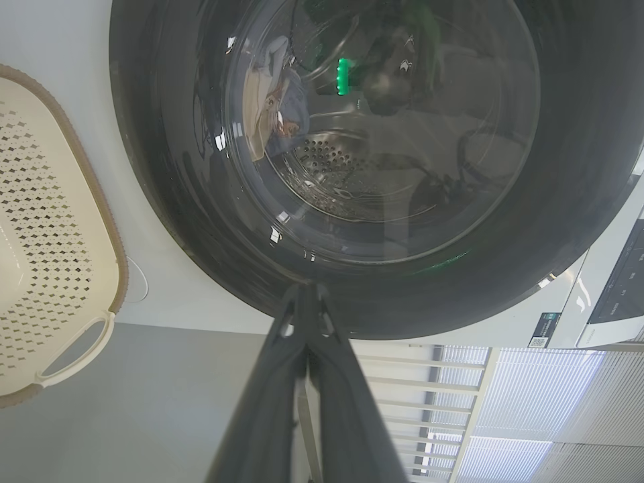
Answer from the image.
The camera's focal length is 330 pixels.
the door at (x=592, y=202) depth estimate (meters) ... 0.272
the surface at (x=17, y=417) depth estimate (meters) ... 0.396
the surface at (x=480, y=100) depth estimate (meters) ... 0.308
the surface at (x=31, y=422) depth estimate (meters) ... 0.415
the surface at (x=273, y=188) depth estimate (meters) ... 0.391
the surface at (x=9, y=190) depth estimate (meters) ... 0.371
